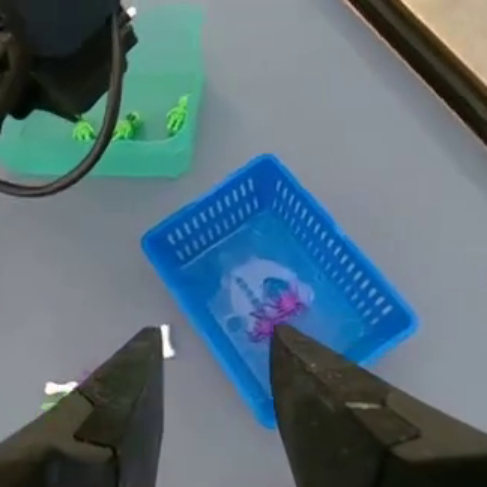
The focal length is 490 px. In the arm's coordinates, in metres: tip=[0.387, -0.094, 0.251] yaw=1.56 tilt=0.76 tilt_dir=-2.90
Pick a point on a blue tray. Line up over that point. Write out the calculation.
Blue tray: pixel (253, 253)
Going straight down, the gripper lands at: (275, 418)
Gap right in the image: about -0.011 m
Gap up in the image: about 0.126 m
Image right, in the arm's axes = (cos(yaw), sin(yaw)) = (cos(1.56), sin(1.56)) = (0.011, 1.000)
Image up, in the arm's axes = (-sin(yaw), cos(yaw)) = (-1.000, 0.011)
Move = gap right * image right + gap up * image up = -0.011 * (0.011, 1.000) + 0.126 * (-1.000, 0.011) = (-0.126, -0.010) m
Target = tip + move = (0.387, -0.094) + (-0.126, -0.010) = (0.261, -0.104) m
Length of the move = sqrt((-0.126)^2 + (-0.010)^2) = 0.126 m
Lined up already (within 0.02 m)? 0.126 >= 0.02, so no
